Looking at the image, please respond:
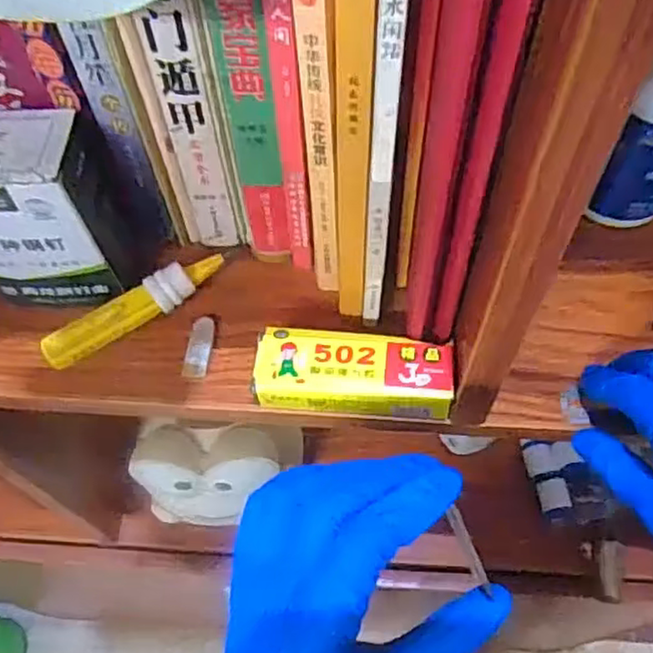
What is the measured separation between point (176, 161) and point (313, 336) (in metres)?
0.114

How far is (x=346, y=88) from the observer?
24.2cm

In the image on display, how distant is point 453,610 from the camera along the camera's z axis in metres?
0.238

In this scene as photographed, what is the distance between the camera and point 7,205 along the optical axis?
12.42 inches

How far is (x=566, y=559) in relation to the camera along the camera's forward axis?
2.205 feet

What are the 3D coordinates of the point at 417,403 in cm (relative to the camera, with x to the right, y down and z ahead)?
(4.6, 3.9, 32.7)

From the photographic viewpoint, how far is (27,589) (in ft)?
4.278

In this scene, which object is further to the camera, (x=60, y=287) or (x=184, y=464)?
(x=184, y=464)

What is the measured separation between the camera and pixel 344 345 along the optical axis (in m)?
0.342

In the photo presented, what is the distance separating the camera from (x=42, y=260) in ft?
1.144

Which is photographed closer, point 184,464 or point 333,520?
point 333,520

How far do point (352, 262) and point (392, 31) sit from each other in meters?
0.132

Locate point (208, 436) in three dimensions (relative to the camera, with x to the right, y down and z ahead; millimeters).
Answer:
(-109, 103, 612)

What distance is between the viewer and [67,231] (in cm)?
33.2

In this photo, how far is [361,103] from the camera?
24.6 cm

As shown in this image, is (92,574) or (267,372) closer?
(267,372)

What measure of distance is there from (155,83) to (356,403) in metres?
0.176

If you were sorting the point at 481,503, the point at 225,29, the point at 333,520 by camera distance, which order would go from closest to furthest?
the point at 333,520 → the point at 225,29 → the point at 481,503

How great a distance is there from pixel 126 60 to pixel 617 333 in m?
0.296

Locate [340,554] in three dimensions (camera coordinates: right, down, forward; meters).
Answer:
(0.005, 0.077, 0.218)

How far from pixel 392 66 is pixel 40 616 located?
1.418m

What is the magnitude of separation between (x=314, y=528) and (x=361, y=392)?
112 mm

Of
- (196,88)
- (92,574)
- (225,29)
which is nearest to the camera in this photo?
(225,29)
